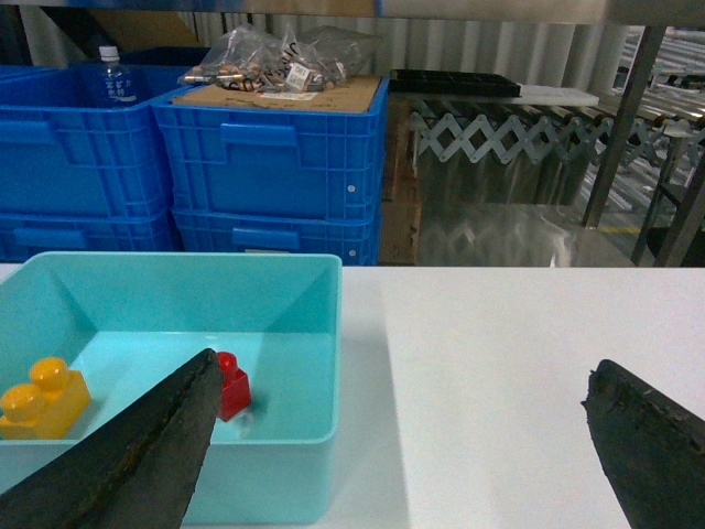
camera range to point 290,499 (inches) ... 11.9
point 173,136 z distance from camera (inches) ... 24.9
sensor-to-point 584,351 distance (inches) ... 20.2
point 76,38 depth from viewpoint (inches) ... 51.7
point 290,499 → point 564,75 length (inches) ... 88.0
